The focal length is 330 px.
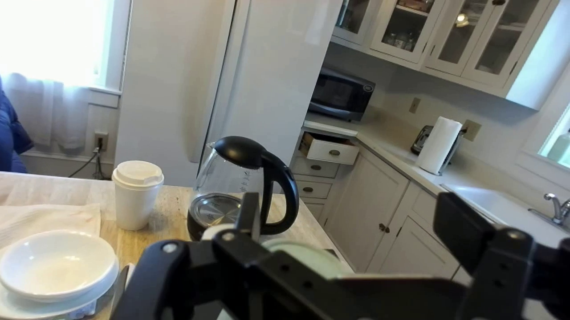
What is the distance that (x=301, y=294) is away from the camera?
0.08 m

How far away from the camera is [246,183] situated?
727 millimetres

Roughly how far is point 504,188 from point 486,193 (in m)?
0.25

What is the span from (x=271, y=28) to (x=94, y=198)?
3.784ft

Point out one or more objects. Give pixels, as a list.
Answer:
- cup [309,258]

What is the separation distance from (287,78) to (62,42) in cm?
136.1

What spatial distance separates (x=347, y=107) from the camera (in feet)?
7.79

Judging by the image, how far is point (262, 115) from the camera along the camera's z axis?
1.73 meters

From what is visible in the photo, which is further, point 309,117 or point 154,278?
point 309,117

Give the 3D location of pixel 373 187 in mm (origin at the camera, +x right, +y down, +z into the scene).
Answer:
(533, 159, 2023)

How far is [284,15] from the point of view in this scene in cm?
153.5

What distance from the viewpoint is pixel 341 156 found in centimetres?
215.5

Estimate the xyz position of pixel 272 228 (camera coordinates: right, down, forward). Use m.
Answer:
(-0.030, 0.139, 0.680)

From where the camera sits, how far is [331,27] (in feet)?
5.45

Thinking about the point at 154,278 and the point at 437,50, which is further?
the point at 437,50

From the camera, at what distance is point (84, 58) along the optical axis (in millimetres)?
1992

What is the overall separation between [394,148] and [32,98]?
2.26 m
